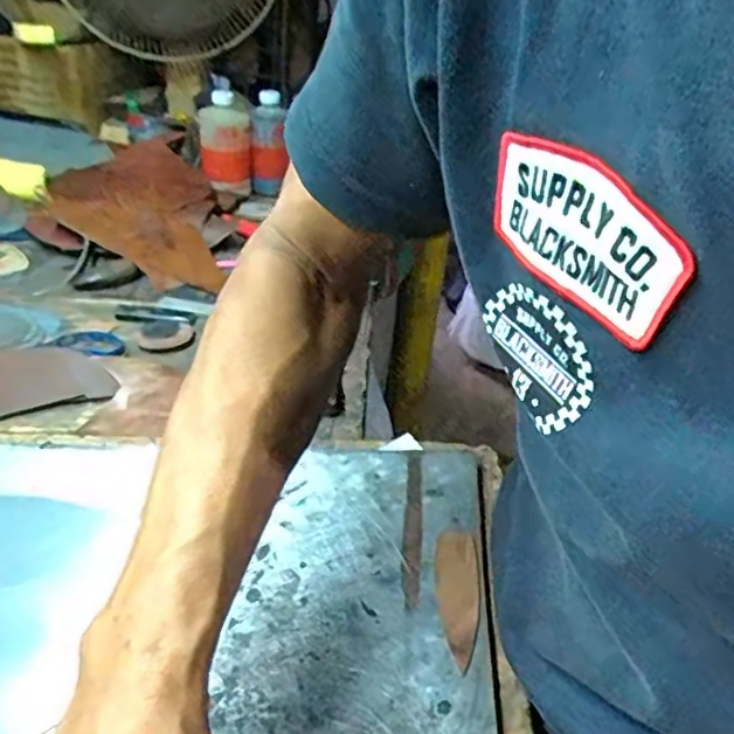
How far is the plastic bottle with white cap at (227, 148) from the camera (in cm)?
104.8
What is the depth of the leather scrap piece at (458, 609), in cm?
43.0
